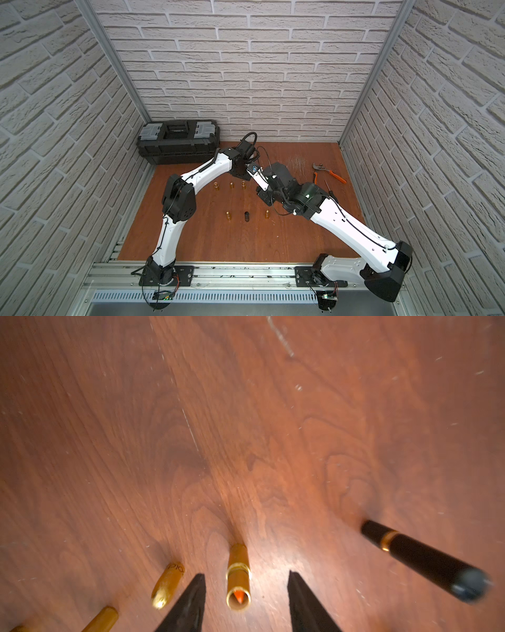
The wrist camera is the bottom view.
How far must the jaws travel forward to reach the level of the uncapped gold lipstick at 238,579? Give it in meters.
0.022 meters
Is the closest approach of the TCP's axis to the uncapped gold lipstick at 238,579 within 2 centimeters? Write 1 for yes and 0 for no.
0
